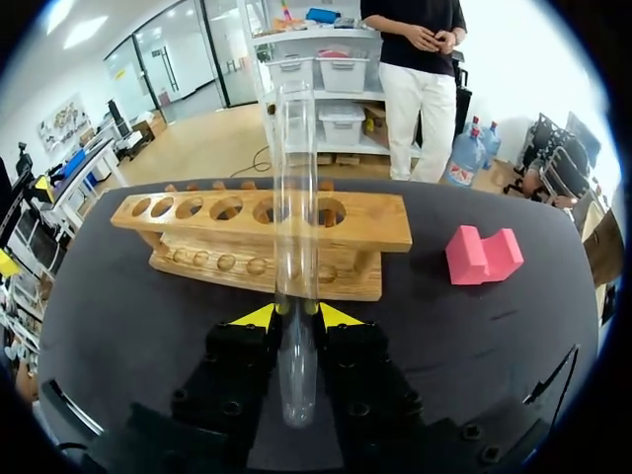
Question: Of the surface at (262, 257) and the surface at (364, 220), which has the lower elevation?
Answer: surface at (262, 257)

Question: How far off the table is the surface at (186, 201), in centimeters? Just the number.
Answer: 8.3

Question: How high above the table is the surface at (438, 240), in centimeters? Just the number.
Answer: 0.0

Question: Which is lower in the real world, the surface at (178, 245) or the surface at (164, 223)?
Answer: surface at (178, 245)

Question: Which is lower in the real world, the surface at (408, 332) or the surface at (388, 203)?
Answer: surface at (408, 332)

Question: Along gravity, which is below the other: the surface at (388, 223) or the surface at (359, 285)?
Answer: surface at (359, 285)

